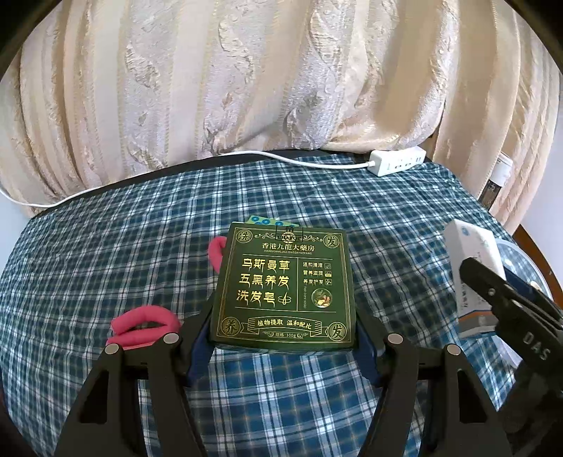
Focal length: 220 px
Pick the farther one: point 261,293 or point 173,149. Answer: Point 173,149.
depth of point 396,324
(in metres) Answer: 0.174 metres.
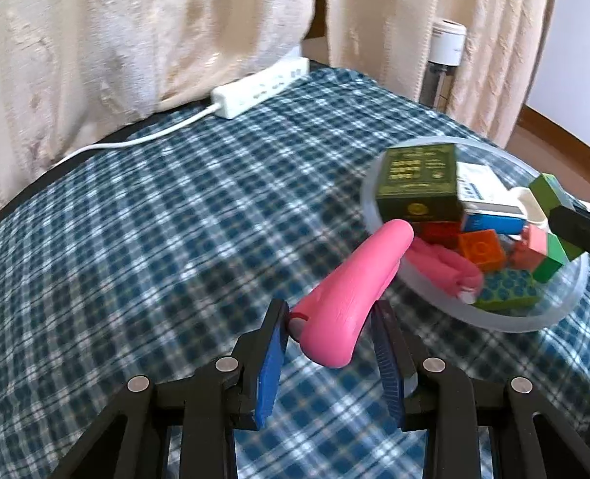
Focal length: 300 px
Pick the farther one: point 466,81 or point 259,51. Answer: Point 466,81.
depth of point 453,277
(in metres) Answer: 0.168 metres.
